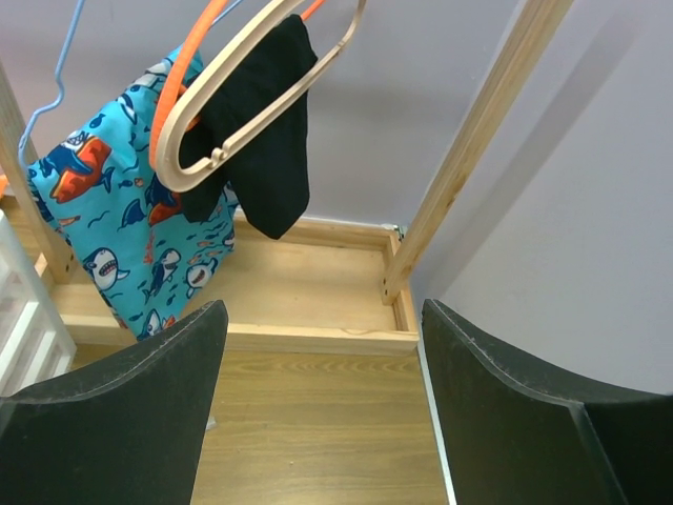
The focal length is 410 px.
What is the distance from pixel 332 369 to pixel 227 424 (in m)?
0.172

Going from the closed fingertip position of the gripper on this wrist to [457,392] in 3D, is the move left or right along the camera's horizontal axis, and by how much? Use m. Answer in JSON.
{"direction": "right", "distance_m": 0.037}

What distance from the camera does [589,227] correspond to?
0.429 meters

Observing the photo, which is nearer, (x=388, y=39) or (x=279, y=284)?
(x=388, y=39)

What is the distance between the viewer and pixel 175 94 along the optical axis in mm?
305

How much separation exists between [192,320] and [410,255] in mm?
544

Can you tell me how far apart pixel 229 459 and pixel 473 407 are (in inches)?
20.32

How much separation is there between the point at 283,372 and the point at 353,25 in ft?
1.621

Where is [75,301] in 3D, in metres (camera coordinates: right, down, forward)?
(-0.392, 0.069, 0.606)

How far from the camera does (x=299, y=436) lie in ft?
1.845

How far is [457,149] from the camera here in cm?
50.9

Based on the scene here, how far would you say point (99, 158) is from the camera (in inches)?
15.10

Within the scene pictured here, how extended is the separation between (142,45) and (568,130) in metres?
0.576

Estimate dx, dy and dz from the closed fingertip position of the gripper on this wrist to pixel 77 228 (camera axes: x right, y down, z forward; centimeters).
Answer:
(-24.2, -4.4, 23.9)

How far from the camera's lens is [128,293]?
473 millimetres

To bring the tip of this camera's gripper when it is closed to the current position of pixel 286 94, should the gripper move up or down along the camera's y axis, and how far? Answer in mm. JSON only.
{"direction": "up", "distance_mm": 178}

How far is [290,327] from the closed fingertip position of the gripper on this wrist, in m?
0.472

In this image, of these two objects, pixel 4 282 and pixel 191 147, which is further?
pixel 4 282

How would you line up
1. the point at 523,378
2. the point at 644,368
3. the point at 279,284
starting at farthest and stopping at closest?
the point at 279,284
the point at 644,368
the point at 523,378

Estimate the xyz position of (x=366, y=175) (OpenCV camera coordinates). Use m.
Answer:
(0.051, -0.150, 0.779)

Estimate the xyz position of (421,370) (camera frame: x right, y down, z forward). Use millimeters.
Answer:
(133, 189, 670)

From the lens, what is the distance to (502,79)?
432 mm

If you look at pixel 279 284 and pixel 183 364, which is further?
pixel 279 284

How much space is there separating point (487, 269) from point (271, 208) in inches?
13.19

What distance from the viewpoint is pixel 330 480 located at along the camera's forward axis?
53.5 centimetres

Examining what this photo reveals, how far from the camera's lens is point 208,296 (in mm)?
666

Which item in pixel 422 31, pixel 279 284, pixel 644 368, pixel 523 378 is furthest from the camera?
pixel 279 284
